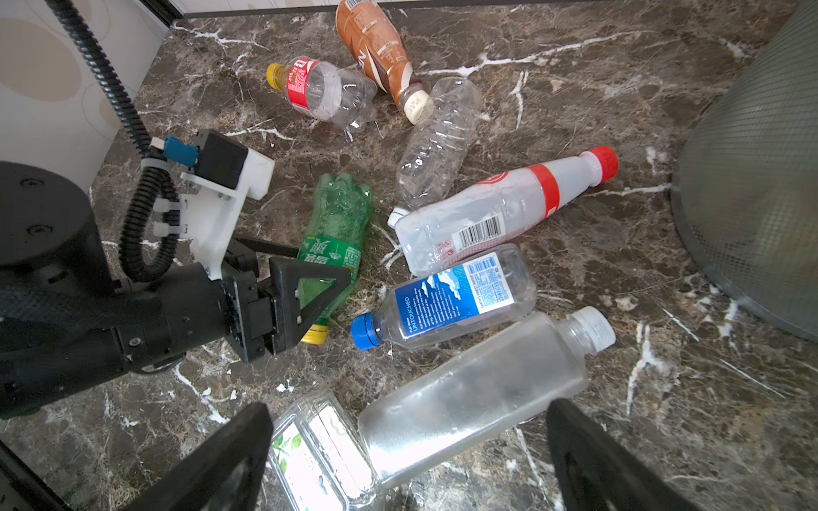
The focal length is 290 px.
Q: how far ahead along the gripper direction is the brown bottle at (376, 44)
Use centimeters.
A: 32.6cm
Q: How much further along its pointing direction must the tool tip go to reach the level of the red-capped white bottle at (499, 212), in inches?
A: 6.5in
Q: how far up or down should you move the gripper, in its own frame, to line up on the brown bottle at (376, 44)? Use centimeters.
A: 14.0cm up
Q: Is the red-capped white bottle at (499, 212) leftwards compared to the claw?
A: nope
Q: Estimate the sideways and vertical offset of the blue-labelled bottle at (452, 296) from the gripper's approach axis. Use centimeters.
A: 3.7cm to the right, then 4.5cm down
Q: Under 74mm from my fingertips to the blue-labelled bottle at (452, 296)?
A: nope
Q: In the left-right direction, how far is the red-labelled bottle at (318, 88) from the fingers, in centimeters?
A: 9.9cm to the left
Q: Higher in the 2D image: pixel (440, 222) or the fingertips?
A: pixel (440, 222)
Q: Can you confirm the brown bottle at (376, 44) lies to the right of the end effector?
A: nope
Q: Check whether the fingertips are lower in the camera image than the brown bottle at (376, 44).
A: yep
